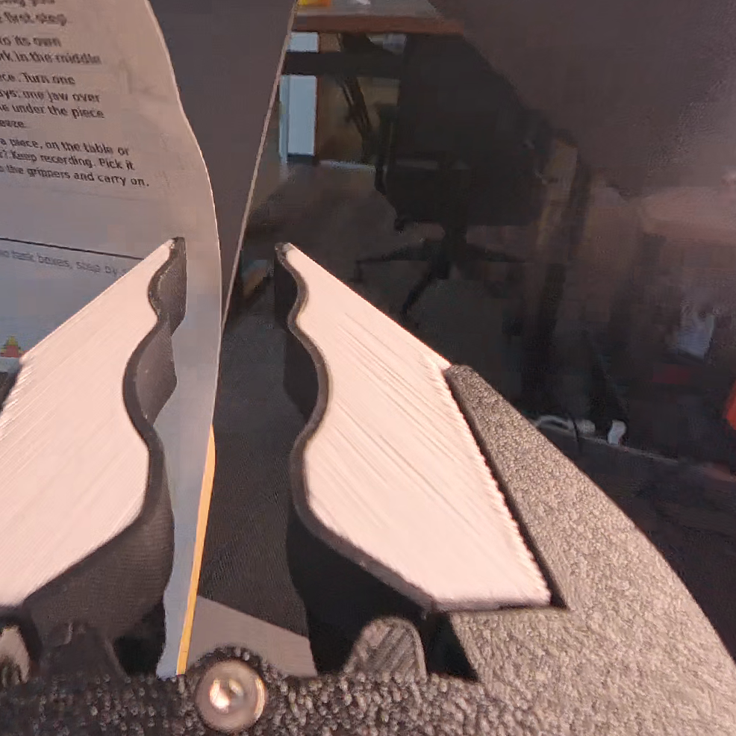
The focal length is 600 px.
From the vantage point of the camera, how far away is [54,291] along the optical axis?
0.561 feet

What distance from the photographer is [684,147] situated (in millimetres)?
246

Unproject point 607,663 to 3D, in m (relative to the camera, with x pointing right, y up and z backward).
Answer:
(0.021, -0.028, -0.068)

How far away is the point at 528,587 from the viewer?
0.073 metres

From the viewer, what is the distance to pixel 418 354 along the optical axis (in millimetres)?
103

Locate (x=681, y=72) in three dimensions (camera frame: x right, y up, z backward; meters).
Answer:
(0.092, 0.093, -0.201)

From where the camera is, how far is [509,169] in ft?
6.767

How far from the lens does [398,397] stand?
9.4 cm

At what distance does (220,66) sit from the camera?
0.553 ft

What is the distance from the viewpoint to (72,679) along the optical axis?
52mm

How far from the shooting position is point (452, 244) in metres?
2.193
